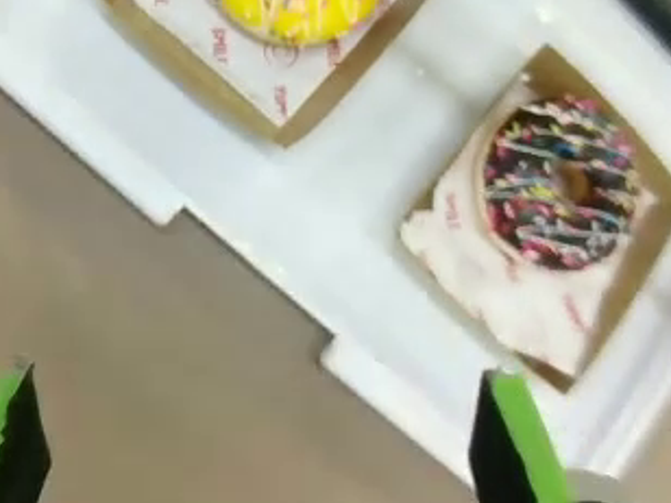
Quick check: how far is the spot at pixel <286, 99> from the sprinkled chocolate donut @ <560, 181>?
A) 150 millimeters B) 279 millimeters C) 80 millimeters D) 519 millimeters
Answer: A
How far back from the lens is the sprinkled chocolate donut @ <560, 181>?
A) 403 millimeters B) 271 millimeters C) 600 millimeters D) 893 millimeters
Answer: A
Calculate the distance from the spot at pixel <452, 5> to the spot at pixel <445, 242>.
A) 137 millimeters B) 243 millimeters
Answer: A
